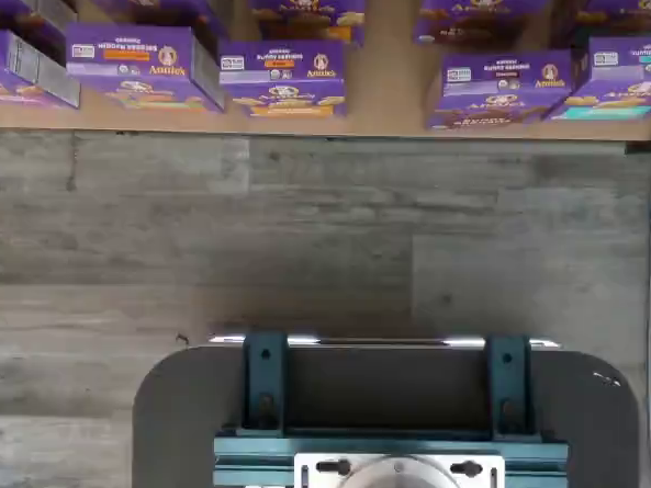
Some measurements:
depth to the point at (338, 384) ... 66.1 centimeters
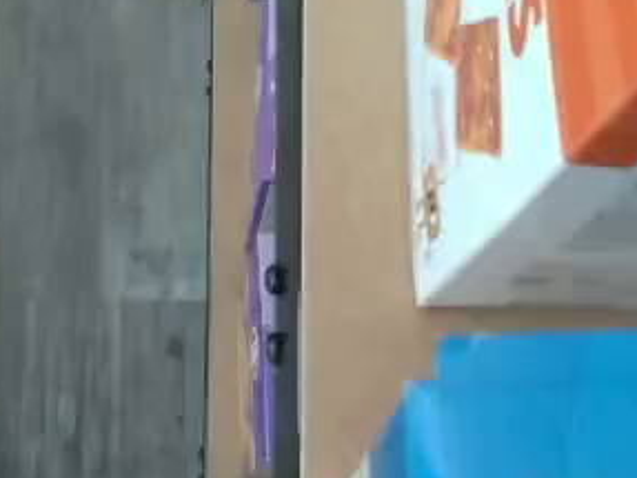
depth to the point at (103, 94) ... 110.0 centimeters
